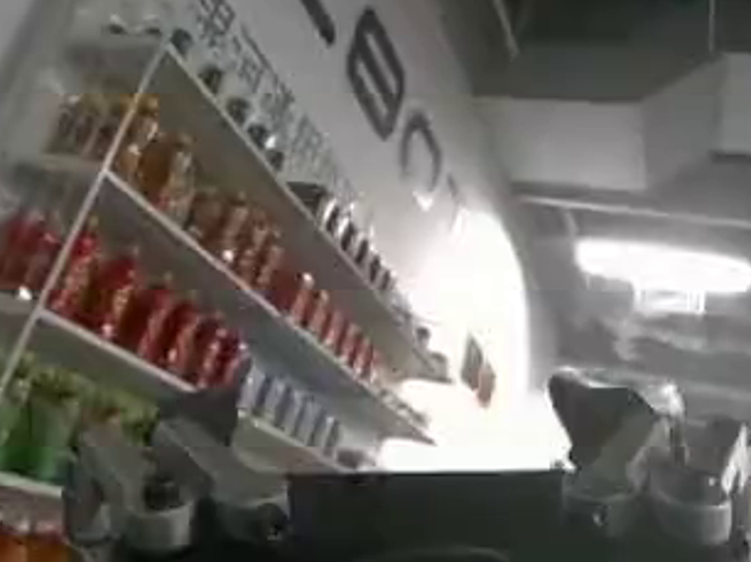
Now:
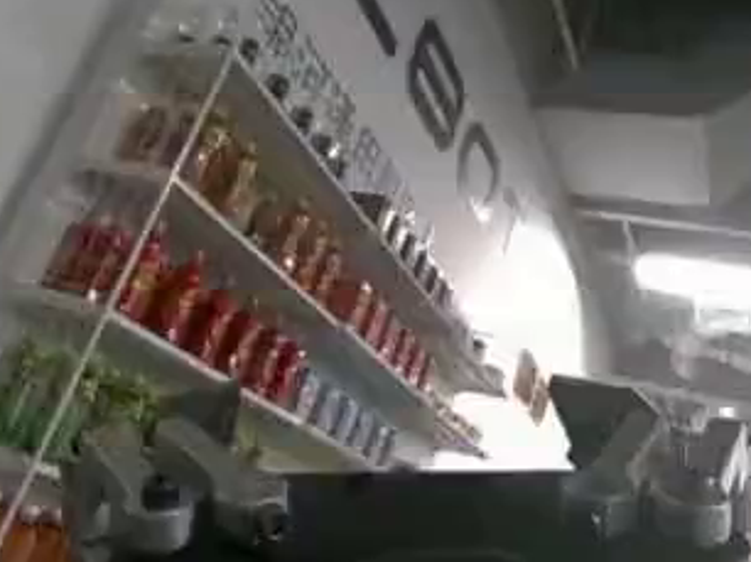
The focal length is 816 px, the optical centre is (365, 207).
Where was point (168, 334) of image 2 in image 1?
[102, 331]
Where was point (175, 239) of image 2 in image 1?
[109, 234]
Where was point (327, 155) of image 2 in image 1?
[264, 146]
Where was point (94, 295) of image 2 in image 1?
[25, 294]
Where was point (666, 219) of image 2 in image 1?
[605, 204]
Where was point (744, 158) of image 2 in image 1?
[680, 142]
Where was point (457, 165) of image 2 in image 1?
[399, 154]
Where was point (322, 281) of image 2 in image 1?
[262, 272]
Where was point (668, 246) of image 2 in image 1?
[609, 230]
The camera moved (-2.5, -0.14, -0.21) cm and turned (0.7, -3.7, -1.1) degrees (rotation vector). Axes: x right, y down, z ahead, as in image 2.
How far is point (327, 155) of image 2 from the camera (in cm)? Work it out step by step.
In image 1: (264, 146)
Lens distortion: small
Without the rotation = (264, 146) rotated by (-0.7, 3.7, 1.1) degrees = (318, 155)
Shift in x = 318 - 327 = -9 px, too small to triangulate
Depth by eye ≈ 232.9 cm
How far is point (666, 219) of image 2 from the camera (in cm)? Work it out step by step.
In image 1: (605, 204)
Lens distortion: small
Without the rotation = (605, 204) rotated by (-0.7, 3.7, 1.1) degrees = (663, 219)
Shift in x = 663 - 666 = -3 px, too small to triangulate
Depth by eye ≈ 603.7 cm
